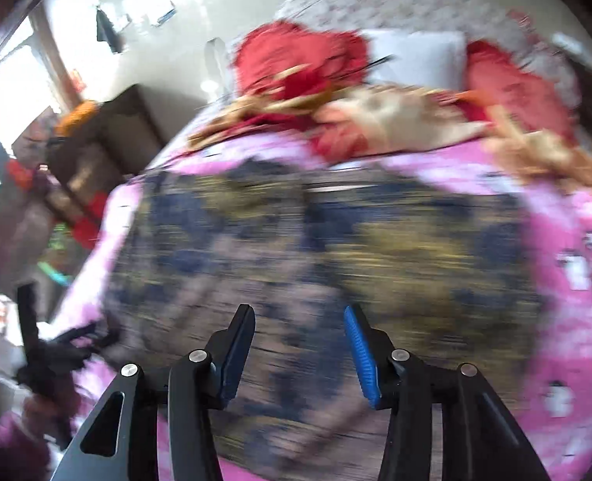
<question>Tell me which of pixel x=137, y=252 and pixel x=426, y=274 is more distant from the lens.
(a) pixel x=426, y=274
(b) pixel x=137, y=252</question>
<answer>(b)</answer>
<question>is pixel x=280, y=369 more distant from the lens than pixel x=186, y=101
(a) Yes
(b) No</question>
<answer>(b)</answer>
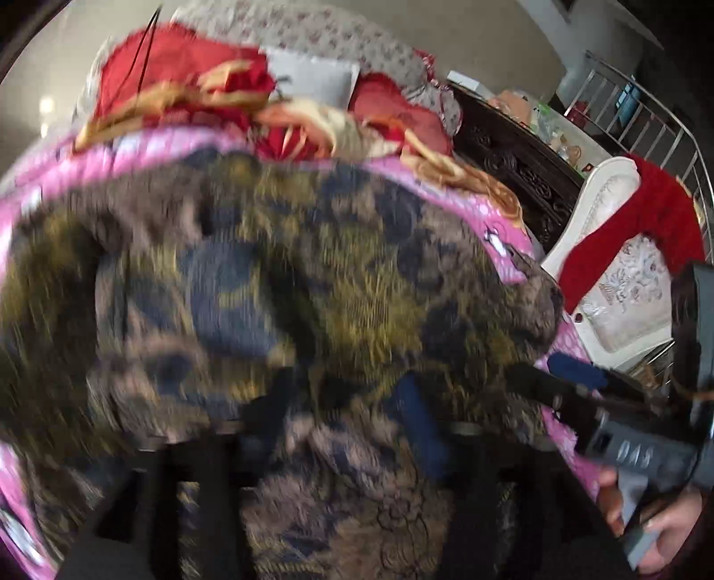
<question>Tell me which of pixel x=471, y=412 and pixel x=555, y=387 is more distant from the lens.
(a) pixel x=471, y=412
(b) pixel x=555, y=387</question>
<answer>(a)</answer>
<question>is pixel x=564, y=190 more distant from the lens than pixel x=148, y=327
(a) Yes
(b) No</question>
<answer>(a)</answer>
